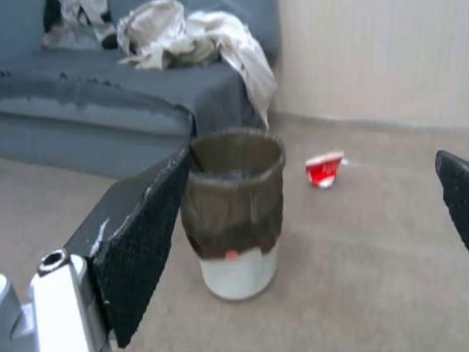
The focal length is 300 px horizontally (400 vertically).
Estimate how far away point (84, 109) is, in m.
1.067
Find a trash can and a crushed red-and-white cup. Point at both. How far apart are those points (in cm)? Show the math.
Trash can: at (231, 208), depth: about 59.2 cm
Crushed red-and-white cup: at (322, 167), depth: about 106.0 cm
Gap in the image plane: about 25.4 cm
Depth gap = 106.0 - 59.2 = 46.8 cm
Total distance = sqrt(gap in the image plane^2 + depth gap^2) = sqrt(25.4^2 + 46.8^2) = 53.2 cm
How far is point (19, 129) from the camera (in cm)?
122.2
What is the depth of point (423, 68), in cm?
143.1
